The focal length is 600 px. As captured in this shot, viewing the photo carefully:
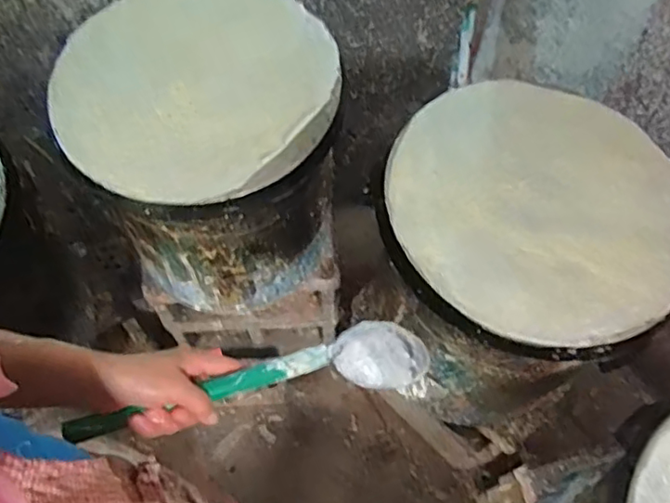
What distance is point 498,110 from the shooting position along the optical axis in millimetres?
785

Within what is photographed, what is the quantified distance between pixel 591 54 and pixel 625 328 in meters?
0.682

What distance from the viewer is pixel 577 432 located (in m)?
1.444

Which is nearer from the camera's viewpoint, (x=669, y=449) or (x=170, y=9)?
(x=669, y=449)

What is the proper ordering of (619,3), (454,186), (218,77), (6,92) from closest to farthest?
(454,186)
(218,77)
(619,3)
(6,92)

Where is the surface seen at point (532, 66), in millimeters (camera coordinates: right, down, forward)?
(425, -399, 1292)

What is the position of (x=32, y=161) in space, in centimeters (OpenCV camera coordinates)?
(-66.6, -19.9, 131.9)

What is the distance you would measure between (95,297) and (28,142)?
438mm

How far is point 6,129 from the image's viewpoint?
1238mm

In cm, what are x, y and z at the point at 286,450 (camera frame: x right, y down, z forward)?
(-11.5, 47.1, 141.9)

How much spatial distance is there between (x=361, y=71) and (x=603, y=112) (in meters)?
0.639

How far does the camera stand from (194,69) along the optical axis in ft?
2.680

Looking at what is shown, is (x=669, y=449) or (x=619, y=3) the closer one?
(x=669, y=449)

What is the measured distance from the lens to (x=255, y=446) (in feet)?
4.643

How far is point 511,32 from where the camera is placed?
130.1 centimetres

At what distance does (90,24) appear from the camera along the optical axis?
0.889 metres

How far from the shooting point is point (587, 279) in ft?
2.287

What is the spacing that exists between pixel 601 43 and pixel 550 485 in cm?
78.7

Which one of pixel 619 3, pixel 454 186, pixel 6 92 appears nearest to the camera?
pixel 454 186

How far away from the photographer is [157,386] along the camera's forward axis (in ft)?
1.635

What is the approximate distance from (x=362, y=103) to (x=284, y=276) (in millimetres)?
560

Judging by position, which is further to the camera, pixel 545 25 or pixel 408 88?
pixel 408 88

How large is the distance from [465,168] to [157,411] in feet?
1.496
